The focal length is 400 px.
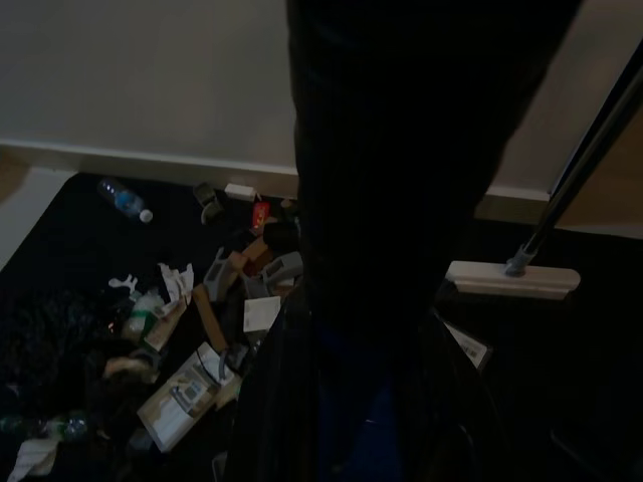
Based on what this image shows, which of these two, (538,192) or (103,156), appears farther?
(103,156)

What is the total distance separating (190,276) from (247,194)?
0.221 m

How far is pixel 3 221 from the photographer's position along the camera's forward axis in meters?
0.966

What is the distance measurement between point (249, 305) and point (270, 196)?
0.286 metres

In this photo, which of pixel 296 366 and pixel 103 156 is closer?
pixel 296 366

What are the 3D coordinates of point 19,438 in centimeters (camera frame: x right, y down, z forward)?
(-53.1, 34.1, 69.4)

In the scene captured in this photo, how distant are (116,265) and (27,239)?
0.833 feet

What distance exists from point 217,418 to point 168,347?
15.8cm

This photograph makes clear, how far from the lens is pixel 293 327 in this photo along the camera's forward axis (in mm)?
71

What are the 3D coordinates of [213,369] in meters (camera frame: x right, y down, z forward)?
(-0.192, 0.221, 0.700)

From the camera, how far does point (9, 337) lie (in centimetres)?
71.1

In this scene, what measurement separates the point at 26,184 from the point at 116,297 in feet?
1.619

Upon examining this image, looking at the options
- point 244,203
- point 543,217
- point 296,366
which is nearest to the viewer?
point 296,366

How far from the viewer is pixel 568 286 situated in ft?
2.299

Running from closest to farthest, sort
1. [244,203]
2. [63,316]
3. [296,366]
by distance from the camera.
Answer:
[296,366]
[63,316]
[244,203]

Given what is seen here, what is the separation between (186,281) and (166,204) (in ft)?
0.760

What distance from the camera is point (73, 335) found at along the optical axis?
68.3cm

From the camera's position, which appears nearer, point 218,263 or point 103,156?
point 218,263

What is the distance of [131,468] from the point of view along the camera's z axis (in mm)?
617

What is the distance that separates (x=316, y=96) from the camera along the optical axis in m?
0.061

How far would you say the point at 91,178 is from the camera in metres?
0.974

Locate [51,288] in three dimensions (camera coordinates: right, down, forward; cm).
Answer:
(-56.9, 9.6, 83.1)

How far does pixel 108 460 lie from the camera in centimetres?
63.2
